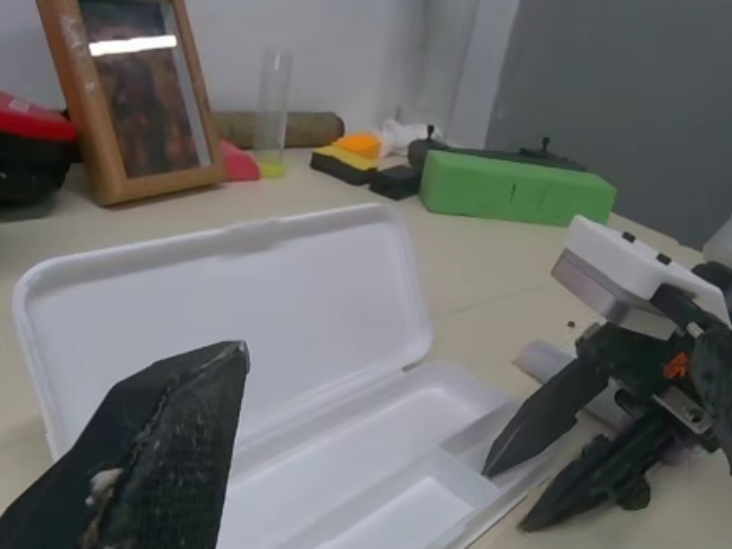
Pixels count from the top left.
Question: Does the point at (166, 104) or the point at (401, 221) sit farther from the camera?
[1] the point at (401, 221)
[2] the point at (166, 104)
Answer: 2

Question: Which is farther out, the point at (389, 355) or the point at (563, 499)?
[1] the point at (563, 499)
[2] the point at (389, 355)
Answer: 2

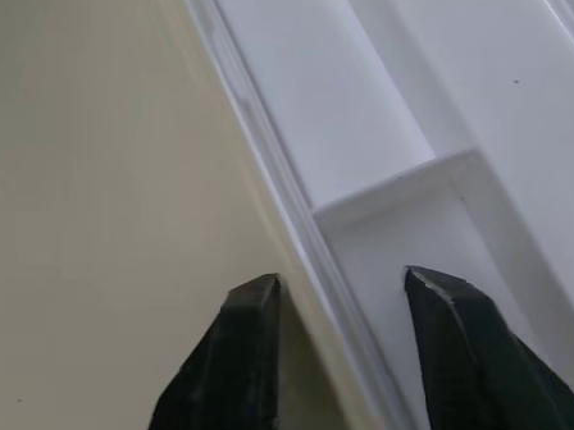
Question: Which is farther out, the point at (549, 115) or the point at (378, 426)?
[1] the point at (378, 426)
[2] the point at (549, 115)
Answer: 2

